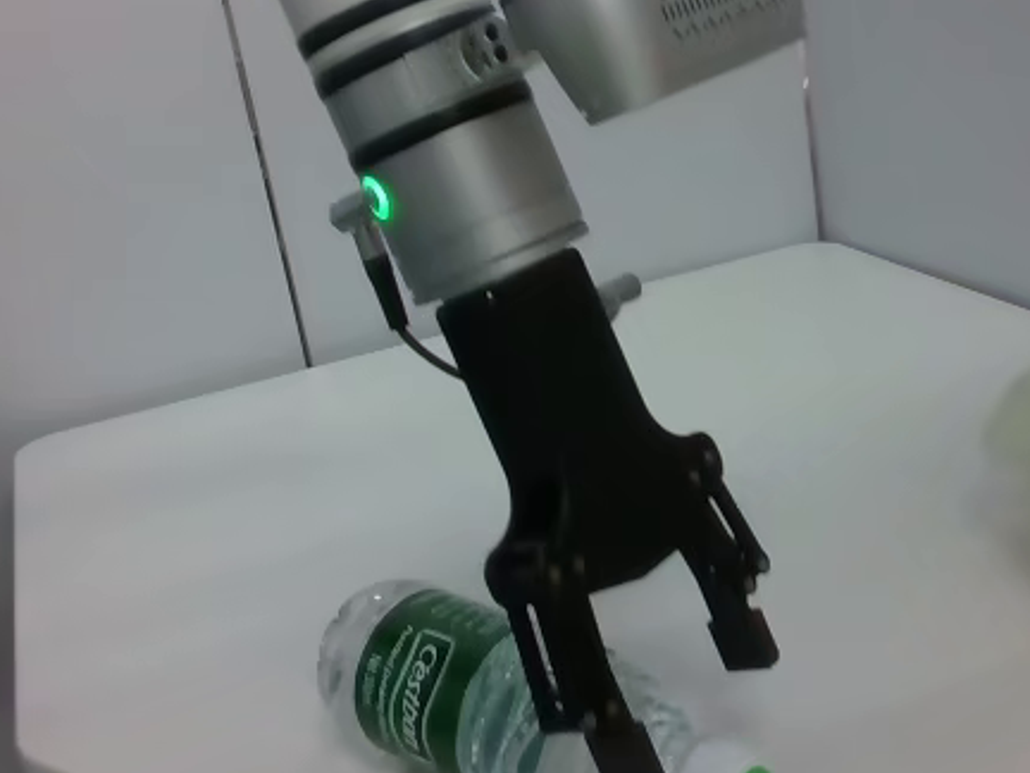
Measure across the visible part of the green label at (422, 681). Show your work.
Real span ≈ 5.6 cm
Edge pixels: (397, 756), (452, 595)
Span in pixels = √((452 − 397)² + (756 − 595)²) = 170 px
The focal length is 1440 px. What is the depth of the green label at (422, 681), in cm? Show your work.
Distance = focal length × real span ÷ span in pixels = 1440 × 5.6 ÷ 170 = 47.4 cm
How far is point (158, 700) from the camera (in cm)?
59.1
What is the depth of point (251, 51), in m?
0.927
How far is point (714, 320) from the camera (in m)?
0.957
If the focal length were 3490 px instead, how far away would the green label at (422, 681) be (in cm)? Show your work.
Distance = focal length × real span ÷ span in pixels = 3490 × 5.6 ÷ 170 = 115.0 cm
